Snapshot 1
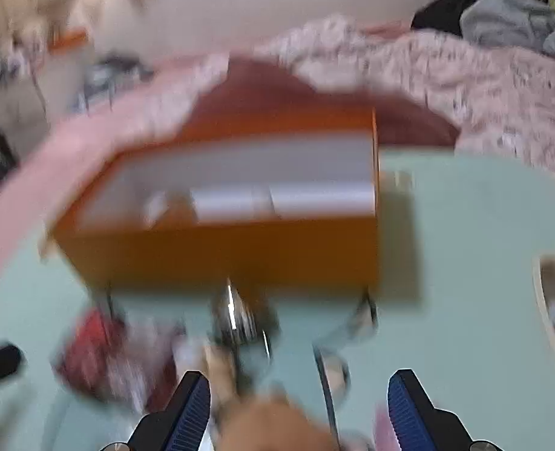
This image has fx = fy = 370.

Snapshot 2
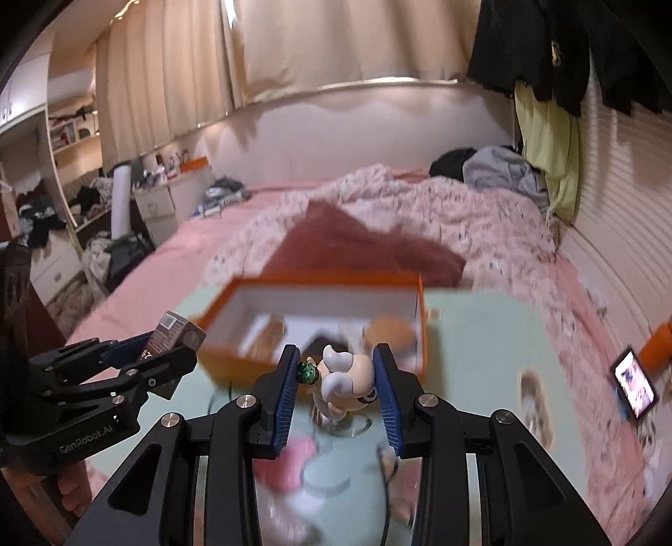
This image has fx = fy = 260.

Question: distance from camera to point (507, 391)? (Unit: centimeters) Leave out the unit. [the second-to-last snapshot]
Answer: 16.6

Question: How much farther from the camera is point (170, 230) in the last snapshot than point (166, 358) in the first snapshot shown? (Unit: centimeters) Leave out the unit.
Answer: 116.0

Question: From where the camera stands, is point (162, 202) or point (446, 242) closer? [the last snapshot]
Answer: point (446, 242)

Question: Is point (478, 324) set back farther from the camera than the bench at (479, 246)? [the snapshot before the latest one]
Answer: Nope

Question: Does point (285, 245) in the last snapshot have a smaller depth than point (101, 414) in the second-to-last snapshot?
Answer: Nope

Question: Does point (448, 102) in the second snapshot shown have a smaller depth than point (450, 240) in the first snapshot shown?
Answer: Nope

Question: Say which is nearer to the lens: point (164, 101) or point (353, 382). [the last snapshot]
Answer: point (353, 382)

